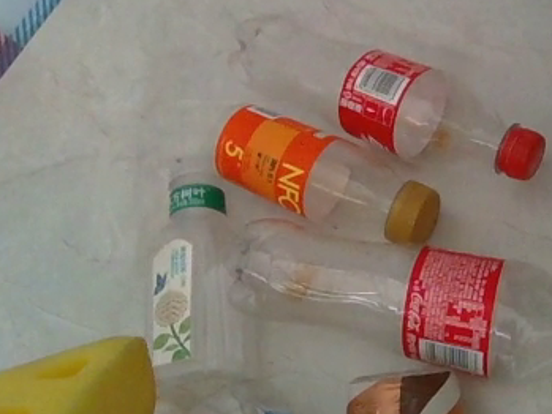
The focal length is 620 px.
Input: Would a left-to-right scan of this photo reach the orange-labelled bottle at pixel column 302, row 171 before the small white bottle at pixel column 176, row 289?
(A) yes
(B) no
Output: (B) no
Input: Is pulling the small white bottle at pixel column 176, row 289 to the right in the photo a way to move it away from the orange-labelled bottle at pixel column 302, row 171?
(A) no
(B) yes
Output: (A) no
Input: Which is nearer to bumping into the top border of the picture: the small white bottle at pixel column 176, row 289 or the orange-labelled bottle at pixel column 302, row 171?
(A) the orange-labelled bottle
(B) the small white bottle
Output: (A) the orange-labelled bottle
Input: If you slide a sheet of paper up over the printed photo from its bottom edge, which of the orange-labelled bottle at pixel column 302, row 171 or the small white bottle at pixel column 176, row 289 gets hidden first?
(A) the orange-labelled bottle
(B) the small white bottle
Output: (B) the small white bottle
